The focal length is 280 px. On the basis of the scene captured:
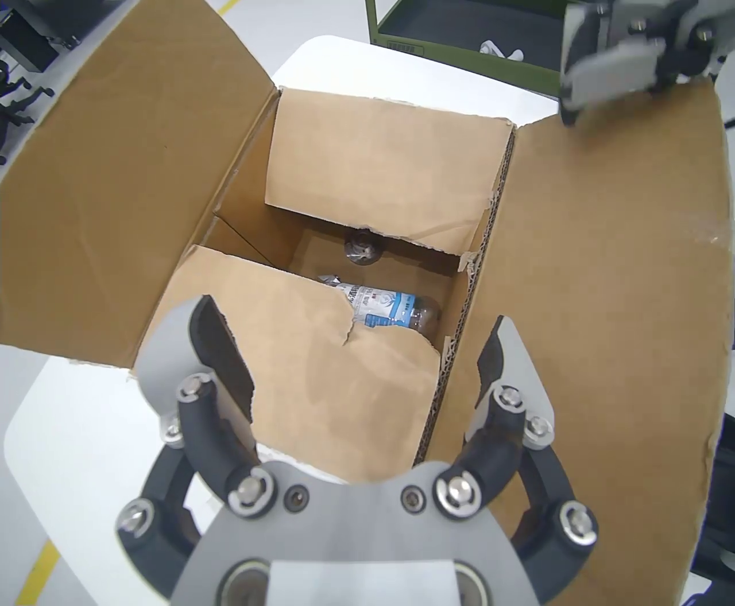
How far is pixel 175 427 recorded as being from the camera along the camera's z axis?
7.6cm

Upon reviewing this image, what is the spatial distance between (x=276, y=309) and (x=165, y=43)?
23.1 centimetres

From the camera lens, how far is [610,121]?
141 mm

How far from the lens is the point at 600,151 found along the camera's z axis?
141 mm

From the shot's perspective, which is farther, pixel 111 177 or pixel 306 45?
pixel 306 45

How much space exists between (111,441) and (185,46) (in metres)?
0.492

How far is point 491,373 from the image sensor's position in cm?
9.8

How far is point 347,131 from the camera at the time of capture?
0.269 meters

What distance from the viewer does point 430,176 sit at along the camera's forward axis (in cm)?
24.6

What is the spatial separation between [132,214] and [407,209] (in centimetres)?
23.2

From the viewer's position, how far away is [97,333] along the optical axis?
19.9cm

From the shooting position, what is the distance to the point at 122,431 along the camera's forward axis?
37.4 centimetres

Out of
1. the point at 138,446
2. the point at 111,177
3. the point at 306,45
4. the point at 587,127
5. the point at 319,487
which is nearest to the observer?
the point at 319,487

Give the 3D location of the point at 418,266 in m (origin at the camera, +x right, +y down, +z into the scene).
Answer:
(0.082, -0.052, 0.369)

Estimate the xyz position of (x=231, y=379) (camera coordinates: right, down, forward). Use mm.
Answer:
(-44, 26, 95)

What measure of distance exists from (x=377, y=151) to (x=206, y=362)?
0.252 metres

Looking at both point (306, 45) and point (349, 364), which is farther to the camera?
point (306, 45)

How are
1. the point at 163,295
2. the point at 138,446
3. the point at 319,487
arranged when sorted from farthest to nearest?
the point at 138,446
the point at 163,295
the point at 319,487

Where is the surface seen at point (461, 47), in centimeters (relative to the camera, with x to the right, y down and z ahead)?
(28.3, -70.2, 70.1)

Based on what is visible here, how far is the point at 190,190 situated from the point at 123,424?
36.2 cm

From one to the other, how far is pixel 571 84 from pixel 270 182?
264mm

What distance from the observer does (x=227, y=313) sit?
0.216 meters

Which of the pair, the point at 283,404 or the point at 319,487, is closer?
the point at 319,487
